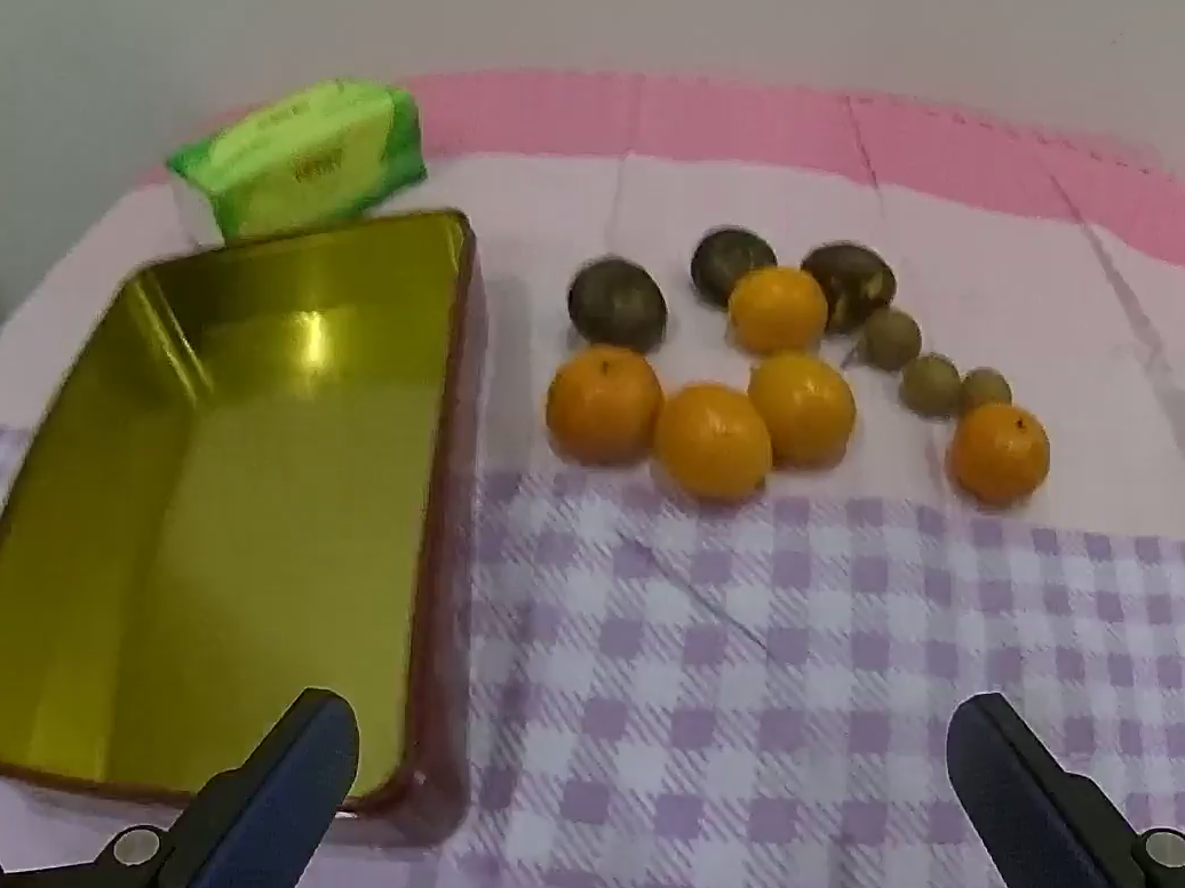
Query: Is there more horizontal room between the gold tin tray located at (237, 518) and the left edge of the photo than between it and the right edge?
Result: No
Query: If the robot grabbed at the view's centre and missed the gold tin tray located at (237, 518), on which side of the gold tin tray located at (237, 518) did that attempt land, right or left?
Result: Right
